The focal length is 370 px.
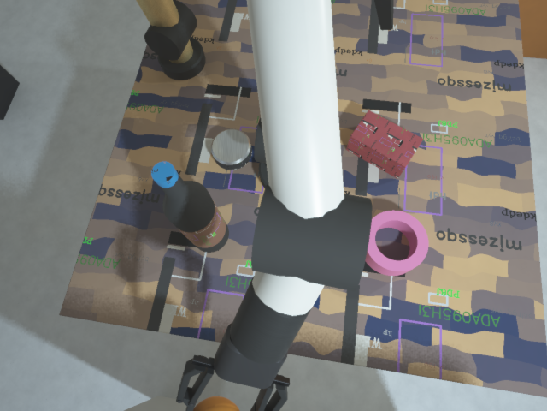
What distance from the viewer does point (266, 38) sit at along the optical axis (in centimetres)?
27.8

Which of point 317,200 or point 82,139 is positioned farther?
point 82,139

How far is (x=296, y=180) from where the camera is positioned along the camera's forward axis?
0.986 feet

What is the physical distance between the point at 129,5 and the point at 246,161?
1760mm

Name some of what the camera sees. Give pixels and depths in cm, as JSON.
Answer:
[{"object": "bottle", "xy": [191, 209], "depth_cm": 55.2}, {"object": "box", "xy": [383, 144], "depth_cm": 74.6}, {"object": "can", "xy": [232, 149], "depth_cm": 78.4}]

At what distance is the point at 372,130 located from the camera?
757 mm

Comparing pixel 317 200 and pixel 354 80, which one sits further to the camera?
pixel 354 80

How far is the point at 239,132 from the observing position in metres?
0.797

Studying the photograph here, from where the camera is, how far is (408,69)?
2.860ft

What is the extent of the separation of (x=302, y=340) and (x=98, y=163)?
4.657 feet

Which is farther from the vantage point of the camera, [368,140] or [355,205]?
[368,140]

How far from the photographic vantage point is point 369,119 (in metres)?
0.766

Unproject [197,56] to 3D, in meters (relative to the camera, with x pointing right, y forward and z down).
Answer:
(-0.176, 0.870, -0.347)

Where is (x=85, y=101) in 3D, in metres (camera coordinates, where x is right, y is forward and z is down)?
(-0.929, 1.845, -0.515)

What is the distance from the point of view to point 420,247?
2.244 feet

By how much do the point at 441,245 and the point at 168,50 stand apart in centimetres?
69.2

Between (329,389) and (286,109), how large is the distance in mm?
1327

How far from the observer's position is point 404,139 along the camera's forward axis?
2.452ft
